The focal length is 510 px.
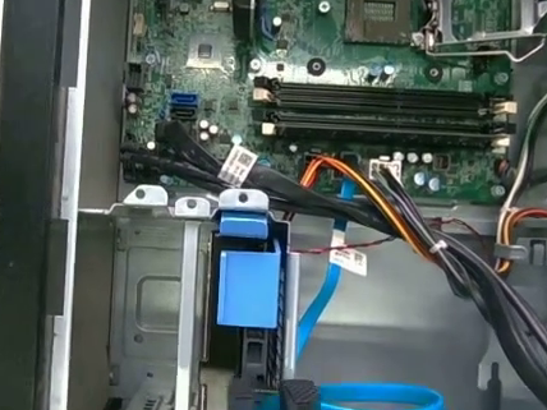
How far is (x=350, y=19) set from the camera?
1.071ft

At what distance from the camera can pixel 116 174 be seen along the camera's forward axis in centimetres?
30.8

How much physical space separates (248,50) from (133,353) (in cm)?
20.8

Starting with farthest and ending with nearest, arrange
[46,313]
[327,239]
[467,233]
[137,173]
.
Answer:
[467,233], [137,173], [327,239], [46,313]

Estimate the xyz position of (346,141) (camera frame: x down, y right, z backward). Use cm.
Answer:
(-3.9, 4.5, -31.6)

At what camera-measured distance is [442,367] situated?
0.340 metres

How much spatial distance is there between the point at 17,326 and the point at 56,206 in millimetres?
40

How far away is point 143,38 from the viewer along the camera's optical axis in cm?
31.6

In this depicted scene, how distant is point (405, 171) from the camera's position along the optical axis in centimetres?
32.2

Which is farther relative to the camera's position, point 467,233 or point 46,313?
point 467,233

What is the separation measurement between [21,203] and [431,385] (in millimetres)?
285

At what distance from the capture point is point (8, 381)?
15.4 cm

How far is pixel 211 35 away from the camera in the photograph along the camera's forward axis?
320 millimetres

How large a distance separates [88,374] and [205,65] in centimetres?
19.5

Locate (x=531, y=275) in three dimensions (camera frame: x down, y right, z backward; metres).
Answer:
(0.038, 0.138, -0.281)

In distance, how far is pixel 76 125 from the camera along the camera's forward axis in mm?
164

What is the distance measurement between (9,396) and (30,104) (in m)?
0.094

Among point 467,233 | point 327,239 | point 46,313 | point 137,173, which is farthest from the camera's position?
point 467,233

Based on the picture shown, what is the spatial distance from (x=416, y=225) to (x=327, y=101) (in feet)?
0.315

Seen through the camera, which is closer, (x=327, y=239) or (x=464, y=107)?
(x=327, y=239)

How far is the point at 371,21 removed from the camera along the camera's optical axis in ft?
1.073

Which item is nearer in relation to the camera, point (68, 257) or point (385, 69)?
point (68, 257)

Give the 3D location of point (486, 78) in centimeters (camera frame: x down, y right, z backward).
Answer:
(-8.0, 13.5, -33.1)
